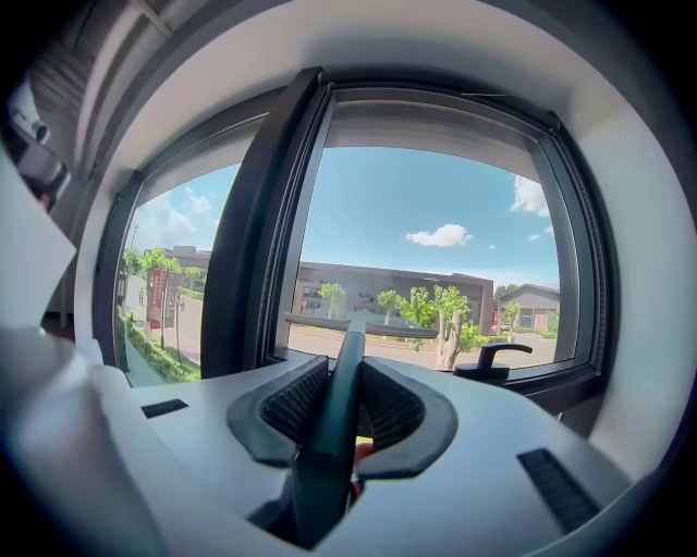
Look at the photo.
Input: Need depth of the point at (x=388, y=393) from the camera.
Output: 0.073 m.
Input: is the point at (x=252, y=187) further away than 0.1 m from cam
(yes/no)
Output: Yes.
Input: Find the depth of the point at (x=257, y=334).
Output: 0.250 m.
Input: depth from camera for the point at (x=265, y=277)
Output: 0.260 m.
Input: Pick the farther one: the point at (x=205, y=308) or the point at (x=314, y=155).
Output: The point at (x=314, y=155).
